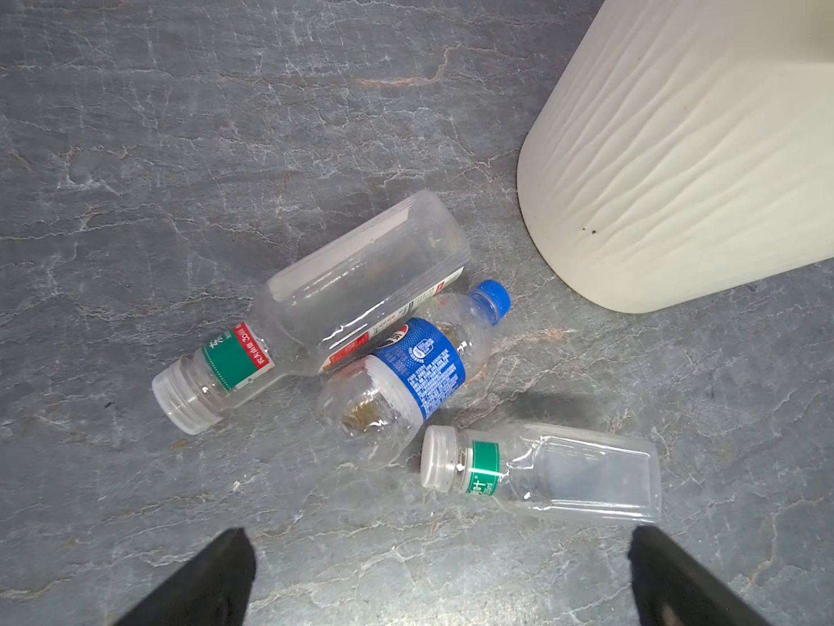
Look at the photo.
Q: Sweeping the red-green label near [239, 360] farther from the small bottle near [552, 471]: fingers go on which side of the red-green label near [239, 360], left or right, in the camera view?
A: Right
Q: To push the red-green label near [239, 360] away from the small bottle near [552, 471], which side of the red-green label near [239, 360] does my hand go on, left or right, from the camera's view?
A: Right
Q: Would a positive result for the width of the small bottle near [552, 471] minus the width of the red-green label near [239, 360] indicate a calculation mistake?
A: No
